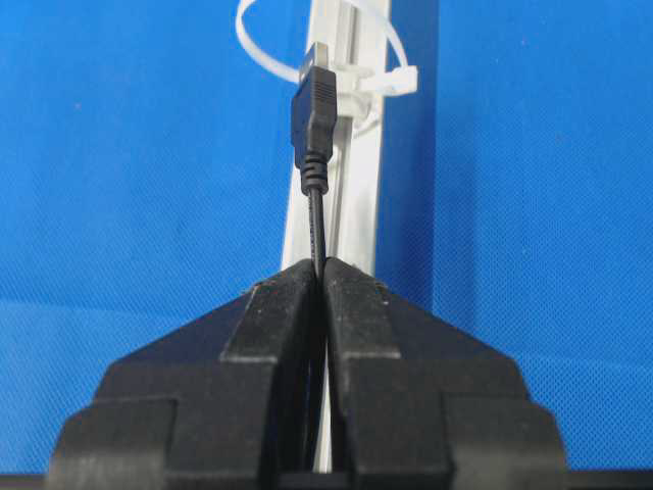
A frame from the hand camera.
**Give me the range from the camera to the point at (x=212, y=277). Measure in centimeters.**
around 23.5 cm

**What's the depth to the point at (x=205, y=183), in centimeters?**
around 24.9 cm

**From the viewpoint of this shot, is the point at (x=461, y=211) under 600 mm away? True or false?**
true

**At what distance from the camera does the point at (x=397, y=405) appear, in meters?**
around 0.073 m

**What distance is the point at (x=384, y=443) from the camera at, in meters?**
around 0.068 m

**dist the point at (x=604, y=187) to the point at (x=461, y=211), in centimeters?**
around 5.6 cm

